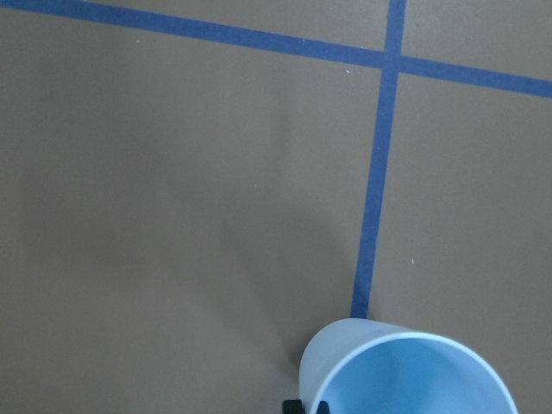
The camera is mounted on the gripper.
**Question:** Find the distance between the surface at (216, 180) and the camera. (Unit: m) Format: JSON
**Answer:** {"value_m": 0.221}

**Question:** I want to know how far the surface at (29, 150) is from the camera. (Unit: m) Format: JSON
**Answer:** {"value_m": 0.212}

**Question:** Estimate the distance between the camera and the surface at (529, 15). (Unit: m) Format: JSON
**Answer:** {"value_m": 0.237}

**Question:** The surface at (239, 229) is how far from the camera (m)? Format: JSON
**Answer:** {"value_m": 0.223}

**Question:** What's the range from the camera to the surface at (101, 323) (m)? Format: JSON
**Answer:** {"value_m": 0.217}

**Question:** So how far is the surface at (101, 323) from the surface at (239, 229) (m)? Format: JSON
**Answer:** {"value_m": 0.090}

